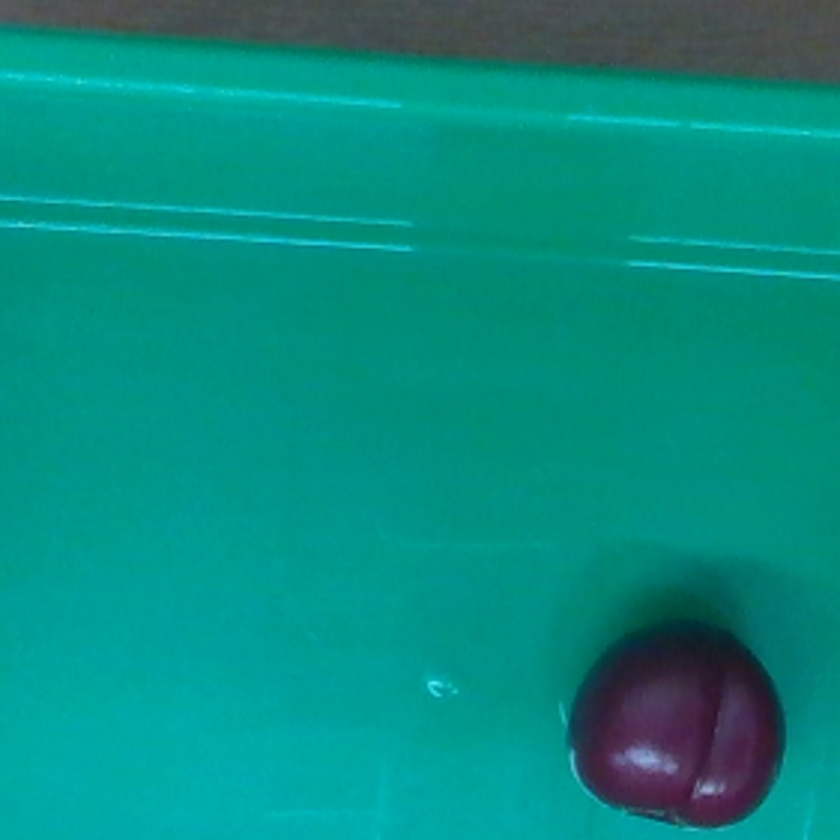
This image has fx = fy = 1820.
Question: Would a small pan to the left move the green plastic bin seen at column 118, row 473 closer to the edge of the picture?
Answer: no

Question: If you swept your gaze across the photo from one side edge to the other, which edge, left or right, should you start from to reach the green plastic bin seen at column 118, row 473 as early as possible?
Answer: left

